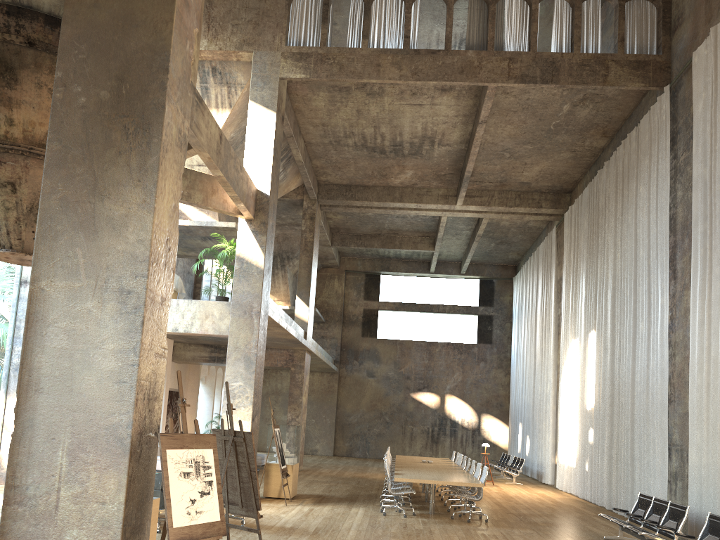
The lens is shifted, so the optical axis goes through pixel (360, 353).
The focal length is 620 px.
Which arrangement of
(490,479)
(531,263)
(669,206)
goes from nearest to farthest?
(669,206), (490,479), (531,263)

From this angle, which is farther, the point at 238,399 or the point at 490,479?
the point at 490,479

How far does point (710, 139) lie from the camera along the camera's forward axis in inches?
402

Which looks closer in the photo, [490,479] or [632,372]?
[632,372]

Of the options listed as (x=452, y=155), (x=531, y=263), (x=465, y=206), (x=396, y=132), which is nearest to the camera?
(x=396, y=132)

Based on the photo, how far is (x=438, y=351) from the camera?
28.9 m

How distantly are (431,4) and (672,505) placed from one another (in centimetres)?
1504

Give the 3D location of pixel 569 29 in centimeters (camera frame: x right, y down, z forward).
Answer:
(442, -684, 1306)

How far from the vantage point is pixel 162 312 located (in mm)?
5870

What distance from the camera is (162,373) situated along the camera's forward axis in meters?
5.96

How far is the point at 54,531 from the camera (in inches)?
209

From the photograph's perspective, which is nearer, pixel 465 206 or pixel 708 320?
pixel 708 320

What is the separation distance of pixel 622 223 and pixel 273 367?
11083mm

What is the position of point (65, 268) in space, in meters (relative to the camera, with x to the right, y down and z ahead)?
(-2.66, -0.76, 5.57)

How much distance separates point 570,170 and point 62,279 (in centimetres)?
1596

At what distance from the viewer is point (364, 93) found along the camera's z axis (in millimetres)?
14512

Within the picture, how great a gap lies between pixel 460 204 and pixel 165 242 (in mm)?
15357

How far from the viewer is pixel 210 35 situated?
43.2 ft

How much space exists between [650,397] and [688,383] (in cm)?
120

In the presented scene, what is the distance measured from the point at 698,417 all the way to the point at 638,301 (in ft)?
12.1

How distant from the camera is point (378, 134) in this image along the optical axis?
54.2ft

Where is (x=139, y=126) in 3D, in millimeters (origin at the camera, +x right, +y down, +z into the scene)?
(-2025, -2082, 5675)

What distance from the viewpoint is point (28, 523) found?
5335 millimetres
